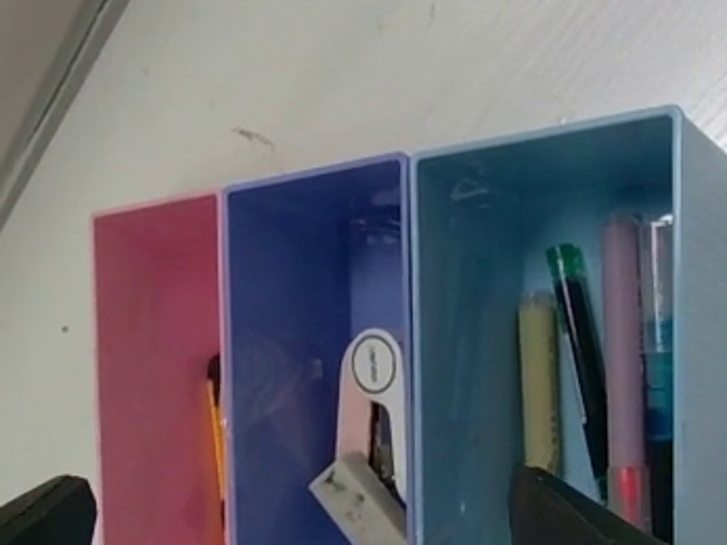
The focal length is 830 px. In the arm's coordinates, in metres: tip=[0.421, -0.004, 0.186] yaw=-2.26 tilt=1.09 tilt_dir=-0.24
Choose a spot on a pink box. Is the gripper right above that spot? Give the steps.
Pink box: pixel (153, 250)
Going straight down, the gripper lands at: (608, 456)
Error right in the image ≈ -0.175 m
Error up in the image ≈ 0.084 m
Image right, in the arm's axes = (cos(yaw), sin(yaw)) = (cos(-2.26), sin(-2.26)) = (-0.636, -0.772)
Image up, in the arm's axes = (-sin(yaw), cos(yaw)) = (0.772, -0.636)
Move = error right * image right + error up * image up = -0.175 * (-0.636, -0.772) + 0.084 * (0.772, -0.636) = (0.176, 0.082) m
Target = tip + move = (0.421, -0.004) + (0.176, 0.082) = (0.597, 0.078) m
Distance to move = sqrt(0.176^2 + 0.082^2) = 0.194 m
Lined up (within 0.02 m)? 0.194 >= 0.02, so no
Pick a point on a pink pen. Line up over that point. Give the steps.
Pink pen: pixel (625, 384)
Going straight down, the gripper lands at: (608, 456)
Error right in the image ≈ 0.008 m
Error up in the image ≈ 0.022 m
Image right, in the arm's axes = (cos(yaw), sin(yaw)) = (cos(-2.26), sin(-2.26)) = (-0.636, -0.772)
Image up, in the arm's axes = (-sin(yaw), cos(yaw)) = (0.772, -0.636)
Move = error right * image right + error up * image up = 0.008 * (-0.636, -0.772) + 0.022 * (0.772, -0.636) = (0.012, -0.020) m
Target = tip + move = (0.421, -0.004) + (0.012, -0.020) = (0.433, -0.024) m
Distance to move = sqrt(0.012^2 + (-0.020)^2) = 0.023 m
Lined up before moving (within 0.02 m)? 0.023 >= 0.02, so no
